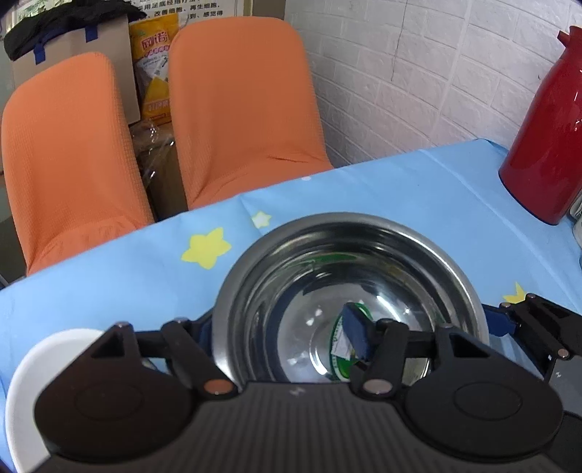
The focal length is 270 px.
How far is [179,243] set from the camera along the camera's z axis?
19.6 cm

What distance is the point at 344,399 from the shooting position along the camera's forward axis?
5.7 centimetres

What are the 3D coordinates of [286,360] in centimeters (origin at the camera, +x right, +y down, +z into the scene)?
(-0.8, 6.8, 14.5)

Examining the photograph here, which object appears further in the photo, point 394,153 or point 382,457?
point 394,153

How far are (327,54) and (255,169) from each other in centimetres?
45.9

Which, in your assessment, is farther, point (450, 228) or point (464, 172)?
point (464, 172)

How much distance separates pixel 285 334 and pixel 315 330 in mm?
19

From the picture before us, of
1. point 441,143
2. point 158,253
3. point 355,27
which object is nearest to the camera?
point 158,253

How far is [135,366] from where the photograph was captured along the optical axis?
2.40 inches

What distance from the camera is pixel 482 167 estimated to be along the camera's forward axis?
0.333 meters

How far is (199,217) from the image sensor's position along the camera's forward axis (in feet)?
0.706

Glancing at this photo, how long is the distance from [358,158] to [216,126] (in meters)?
0.431

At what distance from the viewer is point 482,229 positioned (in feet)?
0.789

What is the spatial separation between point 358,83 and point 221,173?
452 mm

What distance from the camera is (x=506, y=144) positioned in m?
0.376

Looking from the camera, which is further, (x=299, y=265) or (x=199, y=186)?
(x=199, y=186)

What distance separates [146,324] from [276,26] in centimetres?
69.3

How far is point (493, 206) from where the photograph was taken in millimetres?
270

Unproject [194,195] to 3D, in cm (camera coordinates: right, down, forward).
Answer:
(-25.0, -10.9, 60.0)

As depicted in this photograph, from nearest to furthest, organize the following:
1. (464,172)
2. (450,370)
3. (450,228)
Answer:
1. (450,370)
2. (450,228)
3. (464,172)

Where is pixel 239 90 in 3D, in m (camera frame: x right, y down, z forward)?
(-0.139, -0.349, 0.543)

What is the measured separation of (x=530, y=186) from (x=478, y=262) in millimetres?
189

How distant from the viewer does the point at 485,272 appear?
20.2 cm
